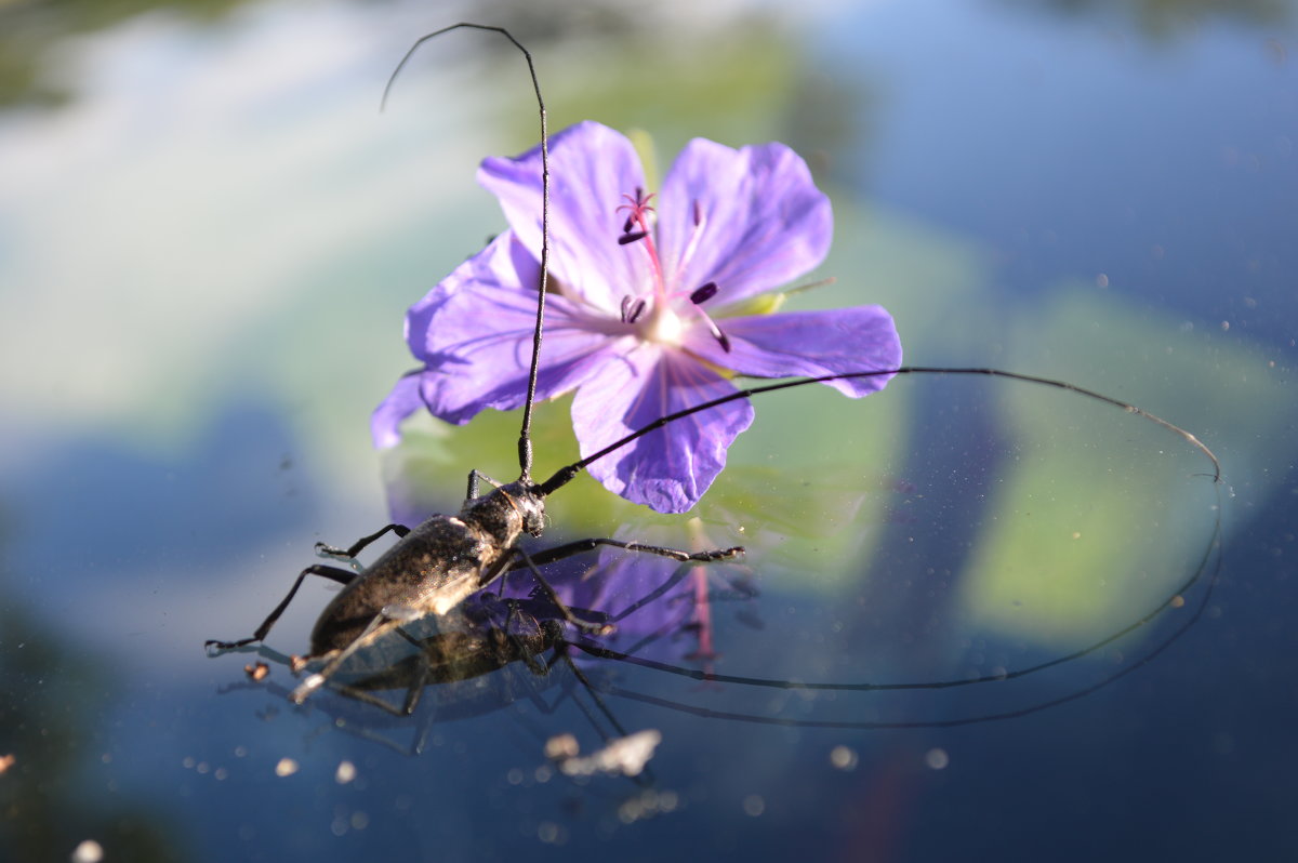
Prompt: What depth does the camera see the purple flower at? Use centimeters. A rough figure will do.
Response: 16

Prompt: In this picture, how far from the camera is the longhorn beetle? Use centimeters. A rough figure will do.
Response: 14

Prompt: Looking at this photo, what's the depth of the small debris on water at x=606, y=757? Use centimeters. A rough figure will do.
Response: 12

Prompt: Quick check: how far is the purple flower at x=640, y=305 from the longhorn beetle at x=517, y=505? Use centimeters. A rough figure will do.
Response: 2

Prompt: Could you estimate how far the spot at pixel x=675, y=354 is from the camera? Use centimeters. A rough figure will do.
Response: 15

